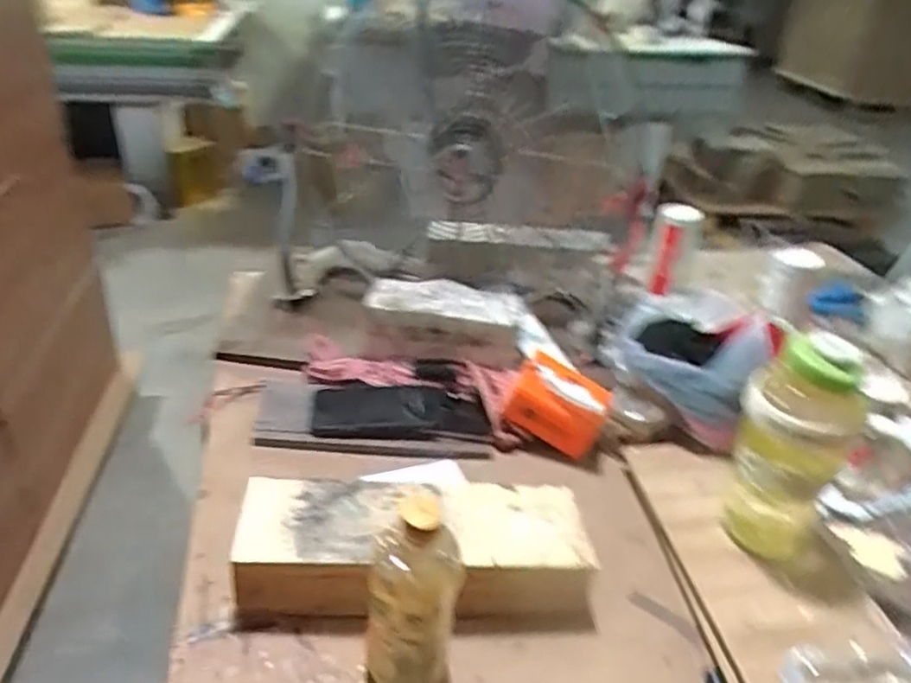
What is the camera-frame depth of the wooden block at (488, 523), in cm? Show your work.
Edges: (229, 553), (596, 553)
Physical size across the line of sight ≈ 36.4 cm
Size in the image = 596 - 229 = 367 px
Focal length ≈ 680 px
Distance = focal length × physical size / size in the image = 680 × 36.4 / 367 = 67.4 cm
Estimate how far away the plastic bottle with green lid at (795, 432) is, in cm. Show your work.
Edges: (840, 337), (737, 543)
Physical size across the line of sight ≈ 23.7 cm
Size in the image = √((840 - 737)² + (543 - 337)²) = 230 px
Distance = focal length × physical size / size in the image = 680 × 23.7 / 230 = 70.1 cm
